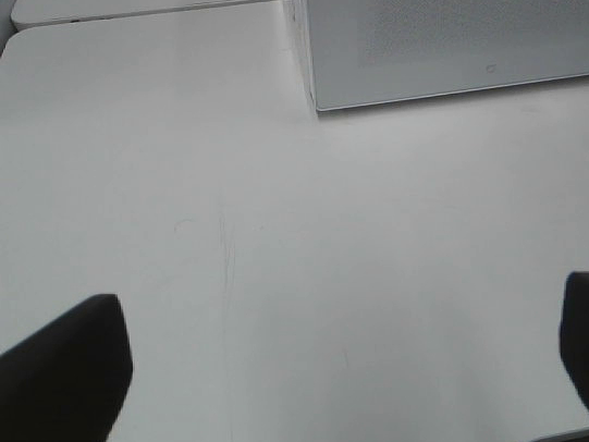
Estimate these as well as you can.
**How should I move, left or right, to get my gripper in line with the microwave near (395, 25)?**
right

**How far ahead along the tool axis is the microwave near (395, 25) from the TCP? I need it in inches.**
14.9 inches

